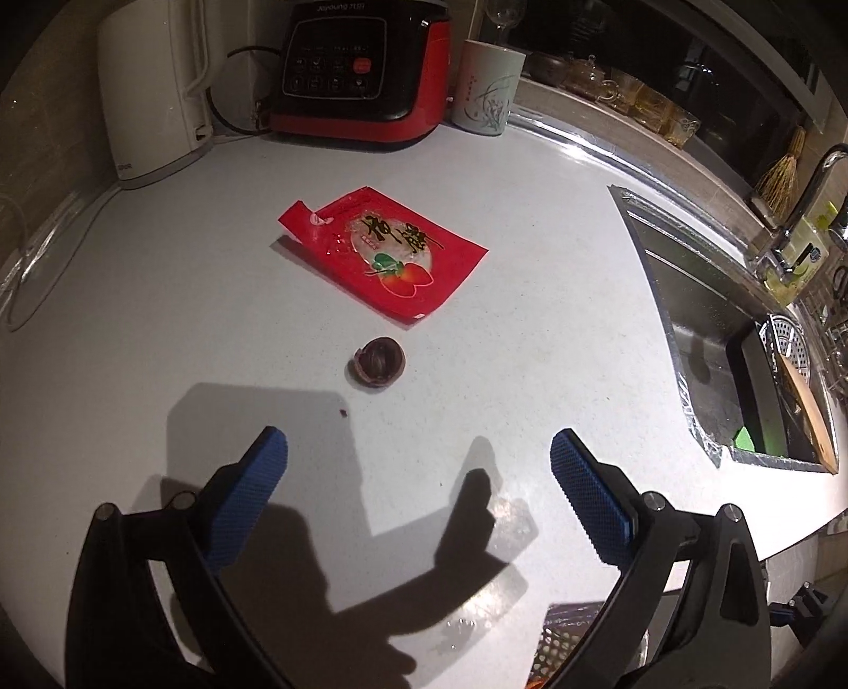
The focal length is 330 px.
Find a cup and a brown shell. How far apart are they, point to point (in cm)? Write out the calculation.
Cup: at (488, 88), depth ≈ 31.8 cm
Brown shell: at (378, 362), depth ≈ 15.7 cm
Gap in the image plane ≈ 35.8 cm
Depth gap = 31.8 - 15.7 = 16.1 cm
Total distance = √(gap in the image plane² + depth gap²) = √(35.8² + 16.1²) = 39.3 cm
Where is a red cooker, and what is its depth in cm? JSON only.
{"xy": [361, 69], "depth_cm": 23.6}
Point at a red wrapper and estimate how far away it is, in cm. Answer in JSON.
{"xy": [382, 252], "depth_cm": 20.5}
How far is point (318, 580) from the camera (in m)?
0.107
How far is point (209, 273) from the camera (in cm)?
18.9
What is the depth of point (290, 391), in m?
0.153
